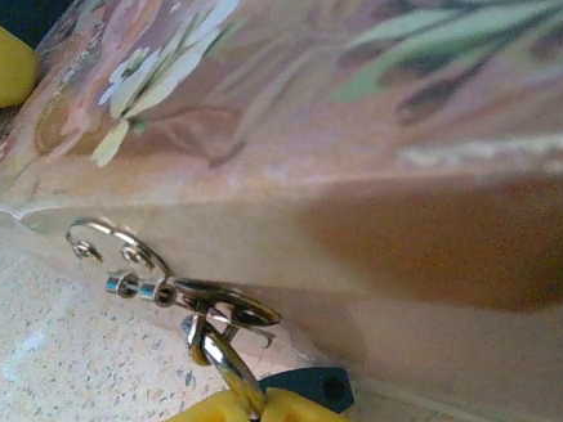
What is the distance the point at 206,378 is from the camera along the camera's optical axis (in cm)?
15.6

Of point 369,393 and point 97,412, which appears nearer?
point 369,393

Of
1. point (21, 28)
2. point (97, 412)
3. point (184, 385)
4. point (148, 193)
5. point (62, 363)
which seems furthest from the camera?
point (21, 28)

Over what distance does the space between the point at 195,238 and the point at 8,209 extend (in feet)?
0.162

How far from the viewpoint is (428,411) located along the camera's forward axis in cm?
10.8

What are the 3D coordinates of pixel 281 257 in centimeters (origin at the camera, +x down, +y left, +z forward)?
(0.5, 0.0, 5.8)

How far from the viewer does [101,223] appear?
0.073 meters

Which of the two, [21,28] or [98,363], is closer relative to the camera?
[98,363]

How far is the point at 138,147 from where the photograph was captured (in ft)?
0.226

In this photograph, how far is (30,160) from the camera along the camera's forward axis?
101 mm

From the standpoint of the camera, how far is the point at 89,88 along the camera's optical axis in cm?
10.2

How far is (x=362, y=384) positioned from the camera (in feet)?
0.398

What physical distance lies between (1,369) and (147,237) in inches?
9.69

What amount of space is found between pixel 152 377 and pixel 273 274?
129 mm

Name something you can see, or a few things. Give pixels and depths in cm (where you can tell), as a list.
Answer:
- padlock (309, 385): 10.2 cm
- small ring fitting (173, 290)
- pink tin (378, 85)

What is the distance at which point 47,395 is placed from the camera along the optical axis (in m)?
0.214

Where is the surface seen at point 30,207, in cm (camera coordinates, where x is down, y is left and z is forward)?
(-0.1, 4.3, 8.4)

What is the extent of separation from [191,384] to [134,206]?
113mm
